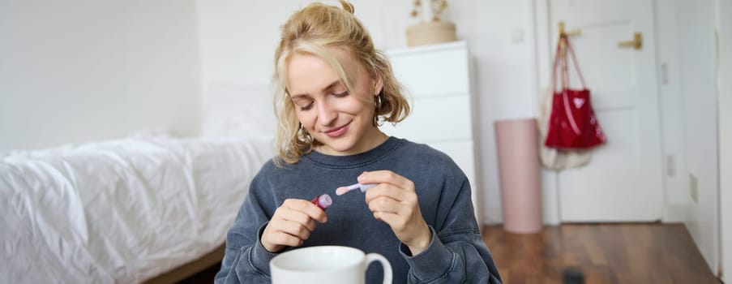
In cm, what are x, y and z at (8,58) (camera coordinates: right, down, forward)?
(-152, -36, 213)

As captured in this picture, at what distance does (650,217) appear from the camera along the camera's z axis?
2.60 metres

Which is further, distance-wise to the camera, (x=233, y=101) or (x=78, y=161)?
(x=233, y=101)

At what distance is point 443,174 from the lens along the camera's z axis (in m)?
0.70

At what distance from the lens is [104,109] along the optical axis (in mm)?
2621

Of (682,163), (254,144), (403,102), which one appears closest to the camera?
(403,102)

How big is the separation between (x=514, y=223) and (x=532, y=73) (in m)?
0.80

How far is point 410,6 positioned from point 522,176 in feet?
3.74

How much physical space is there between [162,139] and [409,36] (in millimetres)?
1291

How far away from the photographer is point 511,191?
2.56 m

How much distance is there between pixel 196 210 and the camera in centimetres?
164

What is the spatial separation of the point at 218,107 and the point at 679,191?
99.1 inches

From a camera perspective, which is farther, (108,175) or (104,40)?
(104,40)

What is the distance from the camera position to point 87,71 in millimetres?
2531

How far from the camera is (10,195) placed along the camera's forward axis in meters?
1.12

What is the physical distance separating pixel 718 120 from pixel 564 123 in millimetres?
991

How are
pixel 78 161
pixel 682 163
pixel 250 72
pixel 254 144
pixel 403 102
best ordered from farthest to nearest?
pixel 250 72 > pixel 682 163 > pixel 254 144 > pixel 78 161 > pixel 403 102

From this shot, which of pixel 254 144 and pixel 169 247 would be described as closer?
pixel 169 247

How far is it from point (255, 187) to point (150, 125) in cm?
247

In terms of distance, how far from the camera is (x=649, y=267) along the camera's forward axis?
181cm

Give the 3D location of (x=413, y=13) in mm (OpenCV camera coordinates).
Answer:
(262, -715, 2781)

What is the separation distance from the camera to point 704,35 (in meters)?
1.76

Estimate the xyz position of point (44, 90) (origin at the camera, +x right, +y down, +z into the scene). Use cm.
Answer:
(-148, -24, 230)
